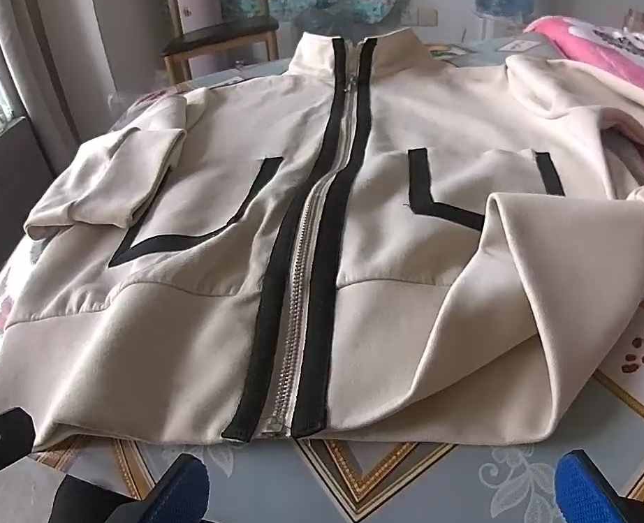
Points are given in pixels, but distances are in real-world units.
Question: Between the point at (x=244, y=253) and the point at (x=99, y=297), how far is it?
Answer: 97 millimetres.

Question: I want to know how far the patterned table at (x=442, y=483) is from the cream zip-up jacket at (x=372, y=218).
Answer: 168 millimetres.

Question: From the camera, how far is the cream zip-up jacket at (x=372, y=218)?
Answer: 270 millimetres.

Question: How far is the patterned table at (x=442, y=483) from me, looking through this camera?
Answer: 149 millimetres.

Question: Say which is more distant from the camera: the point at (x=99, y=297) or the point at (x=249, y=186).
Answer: The point at (x=249, y=186).

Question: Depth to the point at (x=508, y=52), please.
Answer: 600 millimetres.

